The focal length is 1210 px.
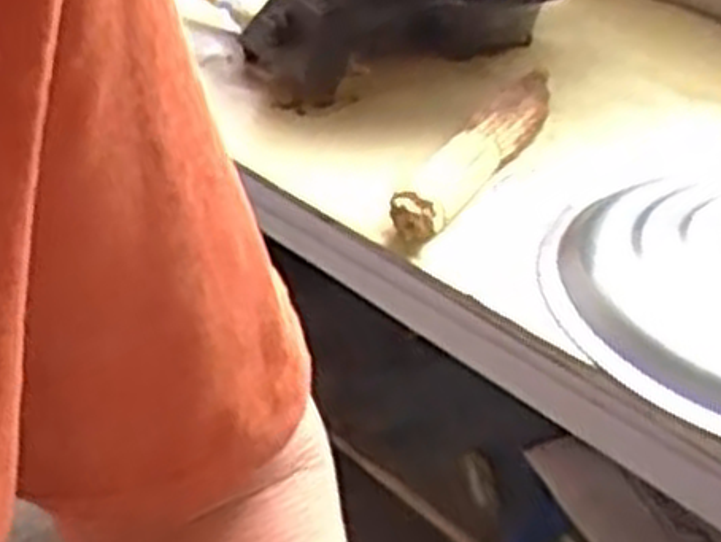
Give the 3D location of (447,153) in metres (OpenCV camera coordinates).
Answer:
(0.077, -0.105, 1.089)

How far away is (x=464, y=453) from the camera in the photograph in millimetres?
1217

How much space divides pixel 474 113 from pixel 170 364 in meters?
0.910

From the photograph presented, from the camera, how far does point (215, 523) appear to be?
36.3cm

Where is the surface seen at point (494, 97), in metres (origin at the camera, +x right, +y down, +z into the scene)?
(0.131, -0.169, 1.190)

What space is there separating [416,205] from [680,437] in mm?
275

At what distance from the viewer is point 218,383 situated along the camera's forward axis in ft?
1.096

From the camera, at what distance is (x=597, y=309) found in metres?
0.950

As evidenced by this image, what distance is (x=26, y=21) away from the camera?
243 millimetres

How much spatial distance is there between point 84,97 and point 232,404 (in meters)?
0.105

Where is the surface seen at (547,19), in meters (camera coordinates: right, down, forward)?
(0.219, -0.295, 1.429)

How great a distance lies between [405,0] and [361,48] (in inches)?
3.16

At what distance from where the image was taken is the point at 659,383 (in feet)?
2.851

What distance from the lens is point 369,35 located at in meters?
1.351

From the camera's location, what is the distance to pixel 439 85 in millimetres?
1238

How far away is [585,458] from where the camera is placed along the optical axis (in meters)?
1.157
